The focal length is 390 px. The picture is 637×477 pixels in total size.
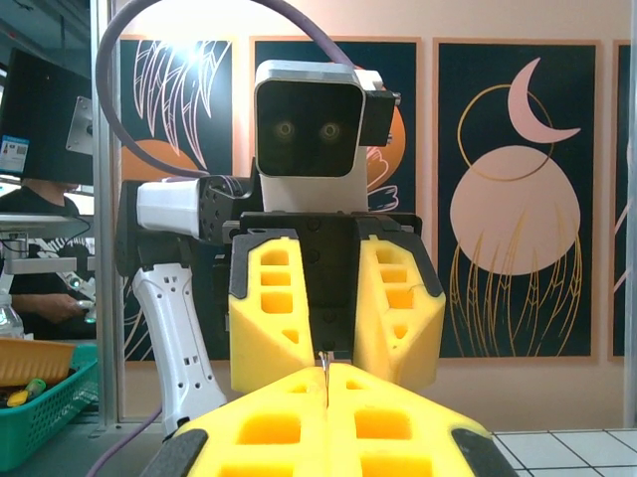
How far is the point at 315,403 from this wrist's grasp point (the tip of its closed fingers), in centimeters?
2.2

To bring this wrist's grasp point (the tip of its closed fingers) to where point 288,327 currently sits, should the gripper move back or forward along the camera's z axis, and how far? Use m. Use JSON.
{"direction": "forward", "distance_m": 0.024}

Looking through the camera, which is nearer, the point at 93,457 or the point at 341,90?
the point at 341,90

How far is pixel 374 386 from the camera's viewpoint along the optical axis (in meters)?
0.078

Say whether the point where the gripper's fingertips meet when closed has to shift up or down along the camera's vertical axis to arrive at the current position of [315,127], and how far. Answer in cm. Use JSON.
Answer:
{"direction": "up", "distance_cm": 8.2}

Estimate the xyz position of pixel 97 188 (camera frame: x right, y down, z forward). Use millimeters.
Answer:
(-399, -98, 704)

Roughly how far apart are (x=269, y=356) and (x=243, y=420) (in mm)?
45

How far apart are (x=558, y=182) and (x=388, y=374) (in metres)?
0.802

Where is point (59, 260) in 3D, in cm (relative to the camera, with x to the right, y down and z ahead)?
(-52.8, 3.7, 79.4)

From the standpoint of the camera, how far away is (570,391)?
2.509ft

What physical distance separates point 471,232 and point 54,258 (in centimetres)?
83.7

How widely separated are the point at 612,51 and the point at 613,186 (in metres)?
0.256

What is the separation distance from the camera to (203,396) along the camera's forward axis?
0.437 metres

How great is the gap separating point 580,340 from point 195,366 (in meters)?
0.734

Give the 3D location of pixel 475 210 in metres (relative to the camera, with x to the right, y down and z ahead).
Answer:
(0.304, -0.063, 0.759)

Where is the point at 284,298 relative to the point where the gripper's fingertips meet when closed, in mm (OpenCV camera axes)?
(-13, -16, 37)

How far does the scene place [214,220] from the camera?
0.313 metres

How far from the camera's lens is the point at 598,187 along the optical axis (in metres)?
0.759

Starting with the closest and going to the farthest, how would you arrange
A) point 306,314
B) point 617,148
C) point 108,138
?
point 306,314 → point 108,138 → point 617,148

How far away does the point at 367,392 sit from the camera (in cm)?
7.6

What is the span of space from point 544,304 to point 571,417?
228mm

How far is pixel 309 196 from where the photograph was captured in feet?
0.645

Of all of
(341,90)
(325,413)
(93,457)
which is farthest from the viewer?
(93,457)

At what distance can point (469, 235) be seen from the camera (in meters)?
0.760

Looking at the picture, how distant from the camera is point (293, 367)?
0.108m

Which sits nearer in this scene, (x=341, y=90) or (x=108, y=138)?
(x=341, y=90)
